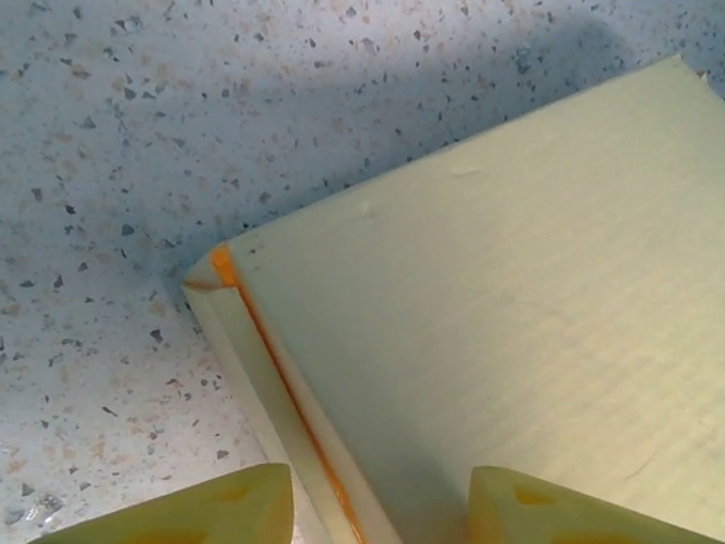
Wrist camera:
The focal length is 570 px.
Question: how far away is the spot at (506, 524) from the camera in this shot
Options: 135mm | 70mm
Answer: 70mm

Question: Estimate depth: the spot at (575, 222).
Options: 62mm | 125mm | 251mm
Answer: 125mm

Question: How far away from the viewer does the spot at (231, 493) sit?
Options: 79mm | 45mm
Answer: 79mm

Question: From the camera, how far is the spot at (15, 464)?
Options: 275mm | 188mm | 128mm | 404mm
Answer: 128mm

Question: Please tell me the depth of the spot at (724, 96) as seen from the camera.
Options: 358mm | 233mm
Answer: 233mm

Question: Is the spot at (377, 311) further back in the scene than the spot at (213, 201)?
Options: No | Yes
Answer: No

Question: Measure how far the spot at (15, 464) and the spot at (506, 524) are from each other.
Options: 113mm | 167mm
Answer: 113mm

